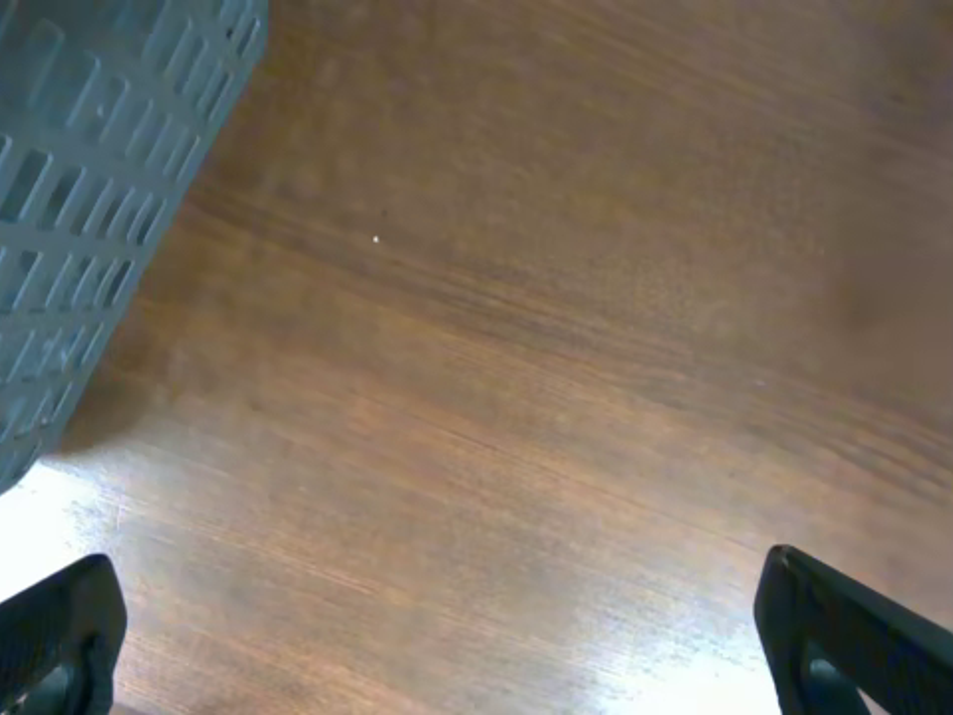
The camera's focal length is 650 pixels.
1. hmm, the dark grey lattice basket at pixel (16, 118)... left of my hand or right?
Left, that's it.
2. Is the dark grey lattice basket beyond where the jaws end up after a 0.33 metres advance along their pointing direction? Yes or no?
No
3. Using the camera on my hand, how far up or down is the dark grey lattice basket from where I point?
0.052 metres up in the wrist view.
